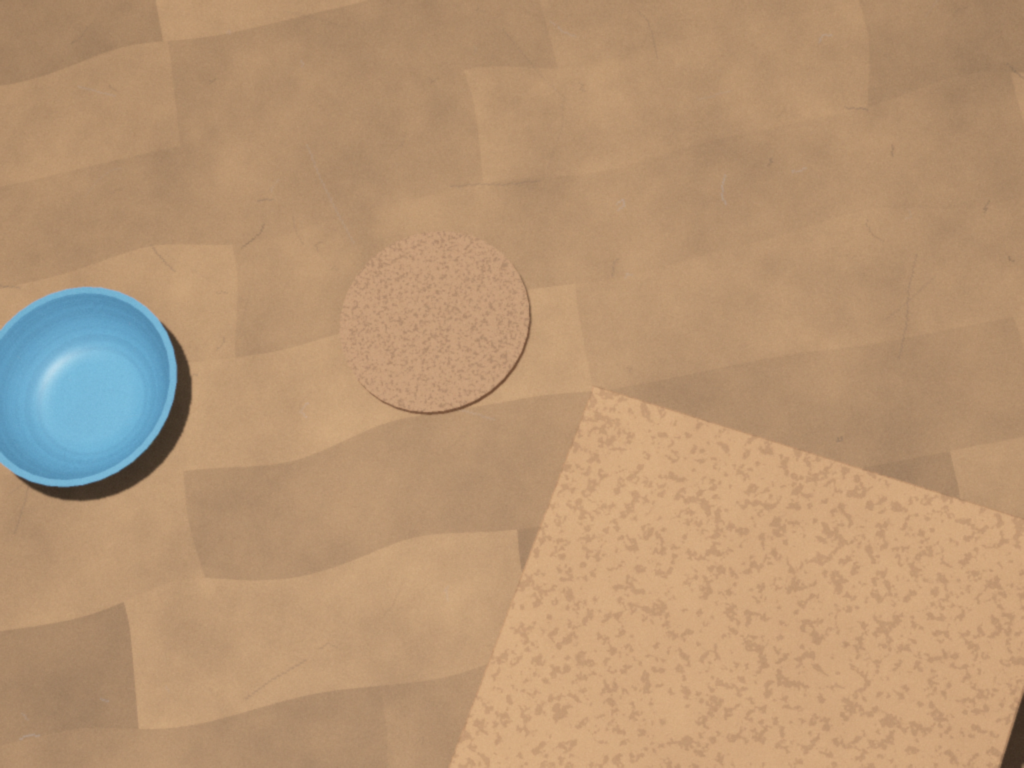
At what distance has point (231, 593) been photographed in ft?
2.98

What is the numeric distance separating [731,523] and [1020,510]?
0.397 ft

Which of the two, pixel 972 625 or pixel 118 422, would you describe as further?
pixel 118 422

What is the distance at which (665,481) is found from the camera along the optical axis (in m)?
0.86

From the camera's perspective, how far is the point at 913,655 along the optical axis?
820 millimetres

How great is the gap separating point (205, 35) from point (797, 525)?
0.38 m

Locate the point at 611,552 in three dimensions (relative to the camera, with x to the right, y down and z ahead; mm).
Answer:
(40, 68, 853)

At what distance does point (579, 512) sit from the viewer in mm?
861

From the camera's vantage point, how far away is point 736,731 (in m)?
0.82

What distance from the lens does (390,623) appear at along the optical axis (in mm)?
892

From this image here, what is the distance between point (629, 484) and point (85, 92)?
1.114 ft

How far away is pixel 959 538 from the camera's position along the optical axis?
832mm

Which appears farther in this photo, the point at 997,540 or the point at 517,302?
the point at 517,302

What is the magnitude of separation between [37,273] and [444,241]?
193 mm

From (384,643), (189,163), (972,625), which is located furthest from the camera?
(189,163)

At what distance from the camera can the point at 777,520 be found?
0.85 metres

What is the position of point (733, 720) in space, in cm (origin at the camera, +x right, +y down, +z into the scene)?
(8.7, 13.2, 82.3)
